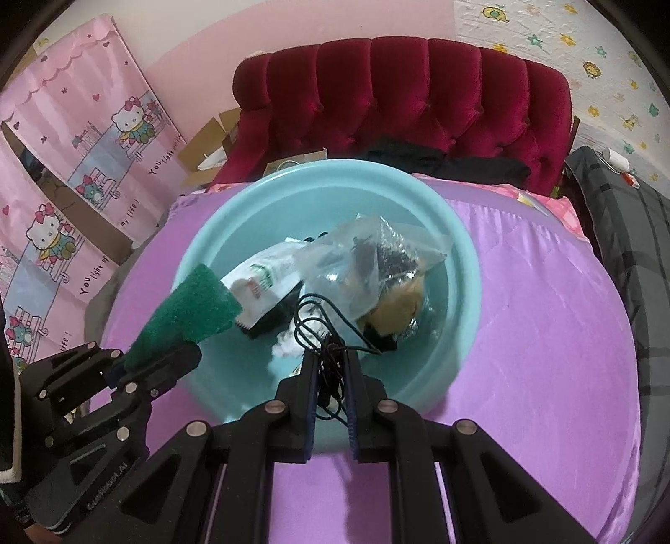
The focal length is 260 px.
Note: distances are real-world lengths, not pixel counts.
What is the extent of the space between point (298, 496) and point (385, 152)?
814 mm

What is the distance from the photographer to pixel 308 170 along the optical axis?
0.255 m

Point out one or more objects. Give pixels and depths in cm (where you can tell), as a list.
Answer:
- purple tabletop (544, 355): 19.3 cm
- clear plastic bag (376, 268)
- white packet (263, 280): 21.0 cm

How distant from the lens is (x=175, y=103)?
2.947 ft

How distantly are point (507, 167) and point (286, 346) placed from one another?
85.0 centimetres

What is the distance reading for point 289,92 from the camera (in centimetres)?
70.4

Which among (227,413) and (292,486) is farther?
(292,486)

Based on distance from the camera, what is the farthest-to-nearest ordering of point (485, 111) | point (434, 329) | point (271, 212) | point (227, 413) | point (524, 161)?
point (524, 161) > point (485, 111) > point (271, 212) > point (434, 329) > point (227, 413)

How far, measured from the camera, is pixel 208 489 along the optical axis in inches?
2.10

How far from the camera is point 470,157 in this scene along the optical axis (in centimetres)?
66.4

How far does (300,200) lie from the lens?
276 millimetres

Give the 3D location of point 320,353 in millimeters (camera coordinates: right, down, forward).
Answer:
(-5, 30, 117)

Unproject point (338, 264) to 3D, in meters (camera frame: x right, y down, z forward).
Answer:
(0.006, -0.020, 0.201)

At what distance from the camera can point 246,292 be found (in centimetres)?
19.9

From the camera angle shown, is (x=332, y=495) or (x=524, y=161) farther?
(x=524, y=161)

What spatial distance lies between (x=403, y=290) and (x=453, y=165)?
65.8 cm

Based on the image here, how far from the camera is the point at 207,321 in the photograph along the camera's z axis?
0.429 feet

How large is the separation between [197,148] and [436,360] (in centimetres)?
123.2
